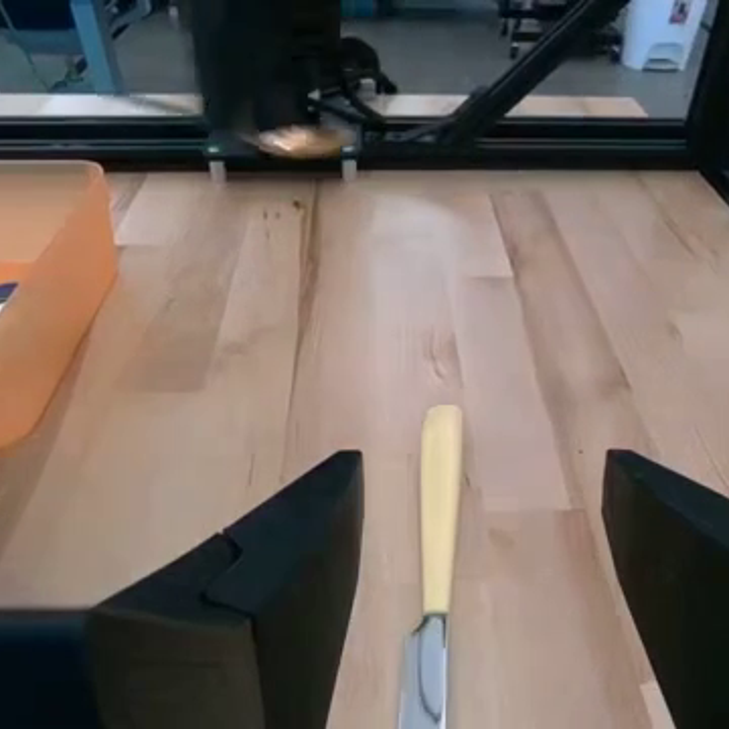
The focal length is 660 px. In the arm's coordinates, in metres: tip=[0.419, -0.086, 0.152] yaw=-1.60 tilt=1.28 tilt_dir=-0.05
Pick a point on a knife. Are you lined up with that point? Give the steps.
Knife: pixel (424, 689)
Spot straight below the gripper: below the picture
Gap right in the picture ≈ -0.004 m
Gap up in the picture ≈ 0.042 m
Picture right, in the arm's axes = (cos(yaw), sin(yaw)) = (cos(-1.60), sin(-1.60)) = (-0.029, -1.000)
Picture up, in the arm's axes = (-sin(yaw), cos(yaw)) = (1.000, -0.029)
Move = gap right × picture right + gap up × picture up = -0.004 × (-0.029, -1.000) + 0.042 × (1.000, -0.029) = (0.042, 0.003) m
Target = tip + move = (0.419, -0.086) + (0.042, 0.003) = (0.461, -0.083) m
Length of the move = √(0.042² + 0.003²) = 0.042 m
Lined up (within 0.02 m)? 0.042 ≥ 0.02, so no
